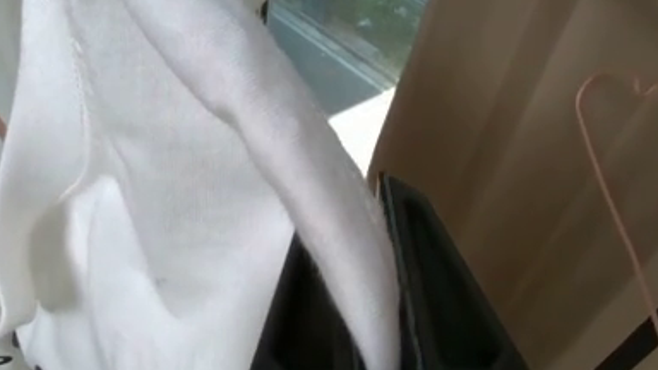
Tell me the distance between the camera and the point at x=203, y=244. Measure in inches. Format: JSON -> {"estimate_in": 5.9}
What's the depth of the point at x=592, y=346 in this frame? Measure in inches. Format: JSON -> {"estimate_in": 27.8}
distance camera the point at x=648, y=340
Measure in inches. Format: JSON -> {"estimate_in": 16.8}
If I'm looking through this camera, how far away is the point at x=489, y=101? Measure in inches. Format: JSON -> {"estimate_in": 29.0}
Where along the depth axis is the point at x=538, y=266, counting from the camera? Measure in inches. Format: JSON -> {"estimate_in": 30.7}
